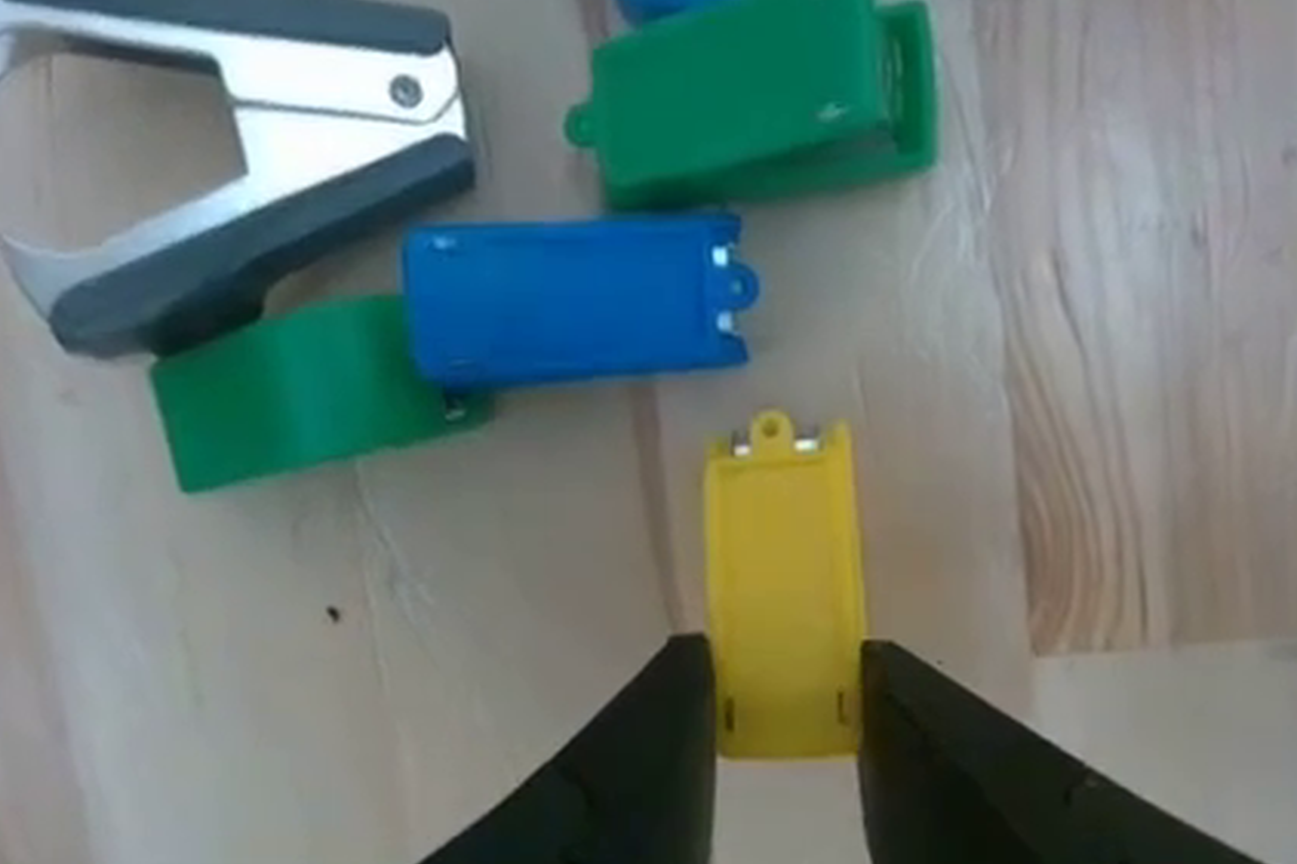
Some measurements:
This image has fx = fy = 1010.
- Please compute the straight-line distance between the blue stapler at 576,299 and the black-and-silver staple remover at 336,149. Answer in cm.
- 3.6 cm
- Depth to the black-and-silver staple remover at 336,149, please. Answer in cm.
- 11.7 cm
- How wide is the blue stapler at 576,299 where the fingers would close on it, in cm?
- 1.7 cm
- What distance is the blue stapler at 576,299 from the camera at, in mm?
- 109 mm
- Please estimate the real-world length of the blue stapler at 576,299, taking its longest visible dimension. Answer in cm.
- 3.9 cm
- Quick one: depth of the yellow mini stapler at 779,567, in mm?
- 111 mm
